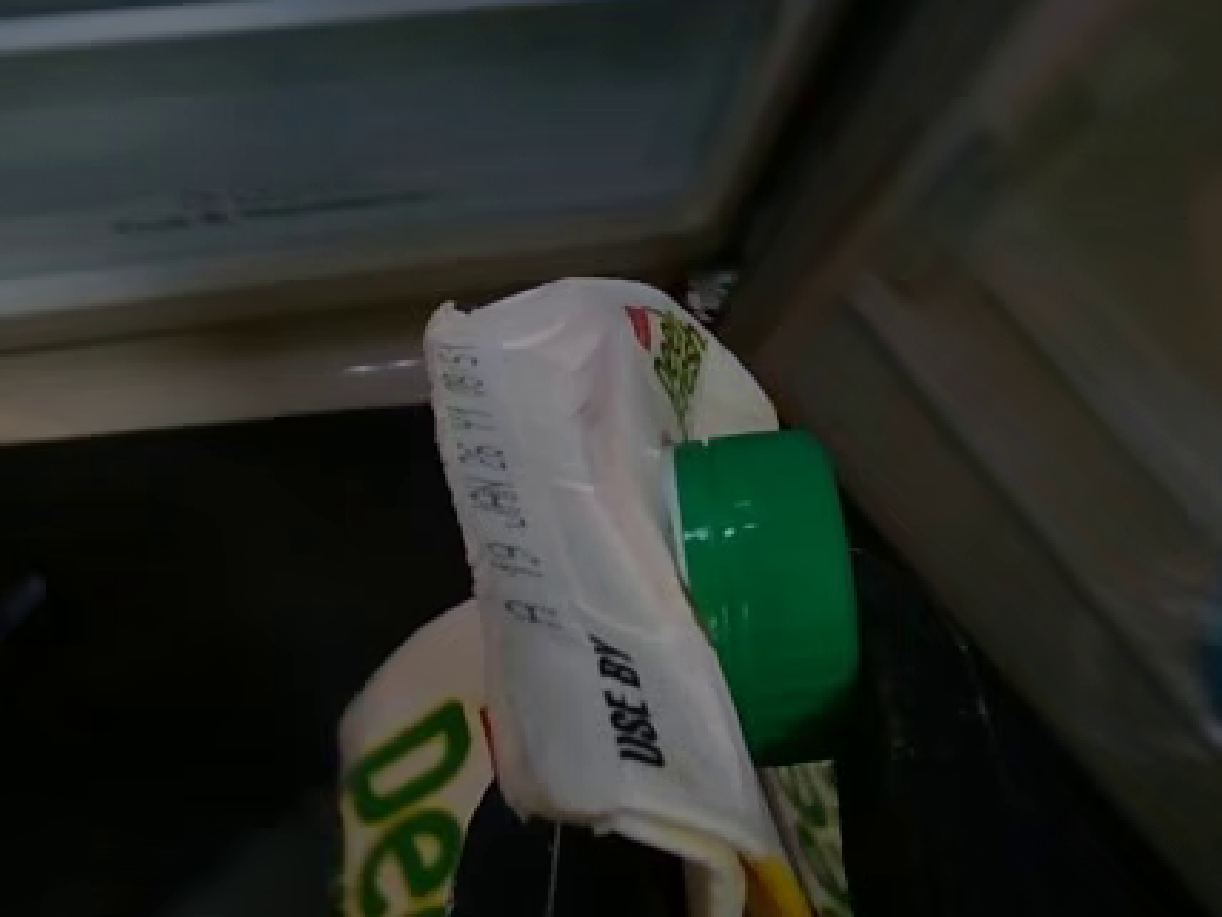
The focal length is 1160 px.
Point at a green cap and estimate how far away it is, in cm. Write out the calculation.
Pixel: (763, 538)
Edges: (747, 434), (794, 762)
Size in the image = √((794 - 747)² + (762 - 434)²) = 331 px
Physical size ≈ 2.5 cm
Distance from the camera = focal length · physical size / size in the image = 1160 · 2.5 / 331 = 8.8 cm
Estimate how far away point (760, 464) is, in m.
0.088
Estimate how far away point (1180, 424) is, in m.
0.348
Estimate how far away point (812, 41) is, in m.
0.429
